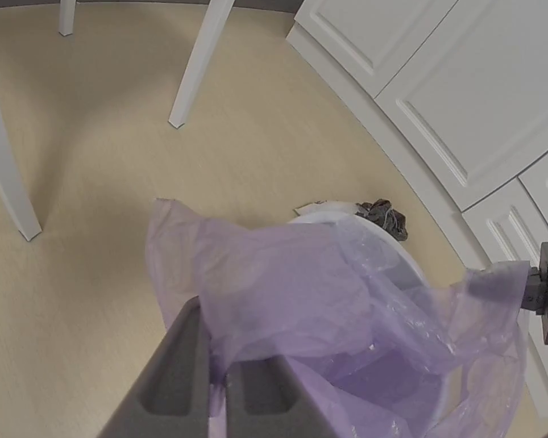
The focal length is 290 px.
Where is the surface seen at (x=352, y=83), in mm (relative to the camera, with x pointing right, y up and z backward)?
(258, 405, -850)

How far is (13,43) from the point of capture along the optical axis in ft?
1.295

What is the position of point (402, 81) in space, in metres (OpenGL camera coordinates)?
(0.370, 0.356, -0.739)

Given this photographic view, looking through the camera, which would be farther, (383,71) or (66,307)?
(383,71)

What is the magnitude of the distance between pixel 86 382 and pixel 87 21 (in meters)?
0.771

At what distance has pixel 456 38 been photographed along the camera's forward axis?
59.4cm

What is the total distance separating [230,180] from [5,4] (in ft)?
2.389

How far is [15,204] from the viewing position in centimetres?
24.2

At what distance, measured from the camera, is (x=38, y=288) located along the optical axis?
31.1cm

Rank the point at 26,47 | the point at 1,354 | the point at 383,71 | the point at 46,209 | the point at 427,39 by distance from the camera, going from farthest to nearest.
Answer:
the point at 383,71 > the point at 427,39 > the point at 26,47 > the point at 46,209 > the point at 1,354

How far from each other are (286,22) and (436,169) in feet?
2.647

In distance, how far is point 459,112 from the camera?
2.218 ft

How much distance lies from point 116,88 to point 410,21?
0.752 m

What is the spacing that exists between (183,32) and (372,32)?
1.789 ft

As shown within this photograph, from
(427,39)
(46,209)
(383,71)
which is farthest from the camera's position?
(383,71)

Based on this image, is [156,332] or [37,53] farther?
[37,53]

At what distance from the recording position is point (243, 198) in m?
0.544

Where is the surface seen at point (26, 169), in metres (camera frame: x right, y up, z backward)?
(-0.378, 0.059, -0.349)

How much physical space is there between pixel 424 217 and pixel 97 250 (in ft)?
2.670

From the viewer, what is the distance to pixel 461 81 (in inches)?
25.13

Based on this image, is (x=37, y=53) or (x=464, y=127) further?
(x=464, y=127)

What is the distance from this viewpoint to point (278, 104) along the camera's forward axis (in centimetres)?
73.2

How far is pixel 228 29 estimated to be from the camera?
2.651ft
